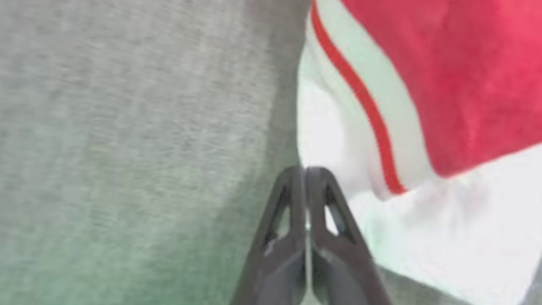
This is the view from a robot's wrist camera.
pixel <83, 55> distance from lens (inches): 4.1
pixel <162, 199> distance to camera (inches): 4.2
pixel <216, 51> depth (from camera) (inches): 4.4
pixel <126, 120> depth (inches): 4.2
